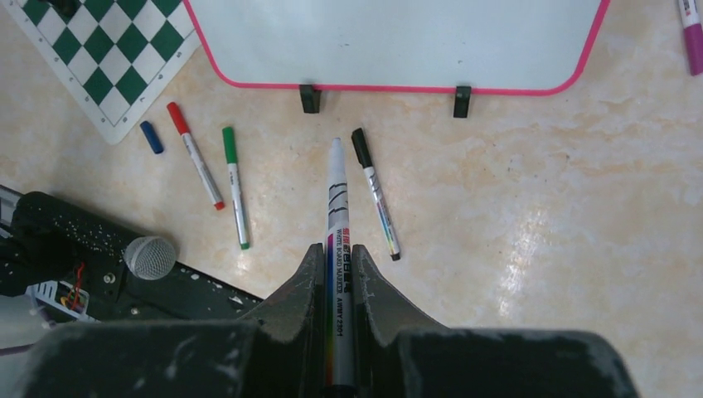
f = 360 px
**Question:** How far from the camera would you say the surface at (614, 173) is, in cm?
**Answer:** 32.4cm

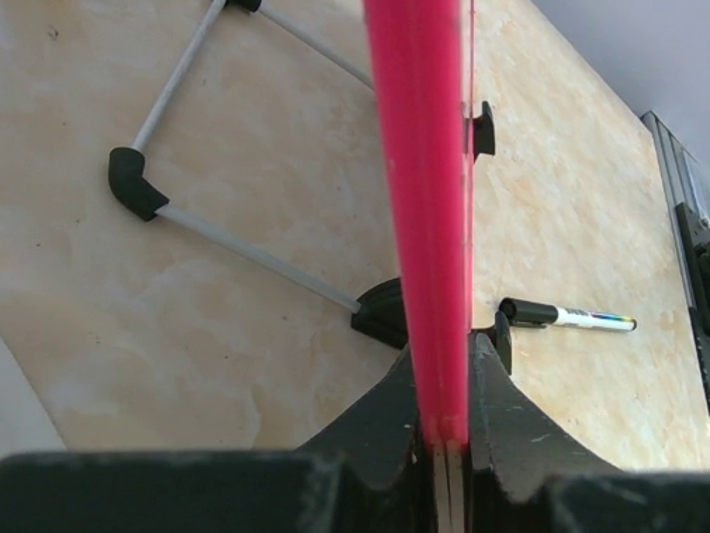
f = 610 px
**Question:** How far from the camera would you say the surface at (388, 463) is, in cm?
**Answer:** 7.6cm

